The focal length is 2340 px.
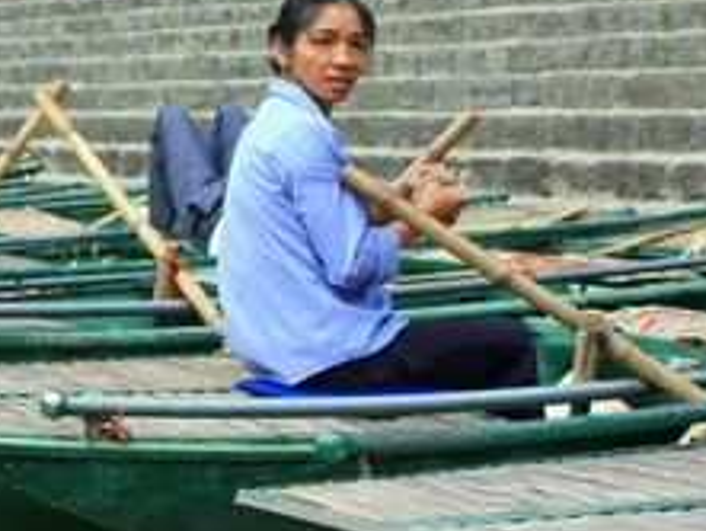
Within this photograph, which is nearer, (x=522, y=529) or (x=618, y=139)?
(x=522, y=529)

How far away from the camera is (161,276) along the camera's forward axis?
6483 mm

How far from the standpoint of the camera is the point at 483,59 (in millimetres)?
11235

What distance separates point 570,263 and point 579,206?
6.68 feet

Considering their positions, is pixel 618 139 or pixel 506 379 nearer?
pixel 506 379

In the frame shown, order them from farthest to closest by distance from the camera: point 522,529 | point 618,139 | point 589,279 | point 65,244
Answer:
point 618,139
point 65,244
point 589,279
point 522,529

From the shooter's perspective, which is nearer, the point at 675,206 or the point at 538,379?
the point at 538,379

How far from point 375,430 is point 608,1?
6891mm

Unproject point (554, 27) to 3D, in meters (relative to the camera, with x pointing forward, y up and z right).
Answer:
(11.17, 1.13, 0.96)

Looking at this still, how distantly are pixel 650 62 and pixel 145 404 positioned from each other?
6.04 m

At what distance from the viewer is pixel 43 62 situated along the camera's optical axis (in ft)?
46.8

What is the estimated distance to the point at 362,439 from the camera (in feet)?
14.4

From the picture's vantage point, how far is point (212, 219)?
791cm

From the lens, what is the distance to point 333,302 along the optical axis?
4845 millimetres

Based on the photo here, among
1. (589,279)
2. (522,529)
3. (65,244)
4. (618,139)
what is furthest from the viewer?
(618,139)

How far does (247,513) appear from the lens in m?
5.00

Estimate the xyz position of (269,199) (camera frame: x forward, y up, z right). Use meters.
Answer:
(4.73, 0.13, -0.17)

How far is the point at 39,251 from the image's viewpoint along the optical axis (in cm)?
841

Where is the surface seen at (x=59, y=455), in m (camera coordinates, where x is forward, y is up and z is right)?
(4.80, -0.39, -0.60)

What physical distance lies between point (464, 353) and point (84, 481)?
2.80ft

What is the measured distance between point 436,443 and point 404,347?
0.53m

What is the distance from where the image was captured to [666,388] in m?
4.71

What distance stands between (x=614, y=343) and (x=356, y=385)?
1.82 feet
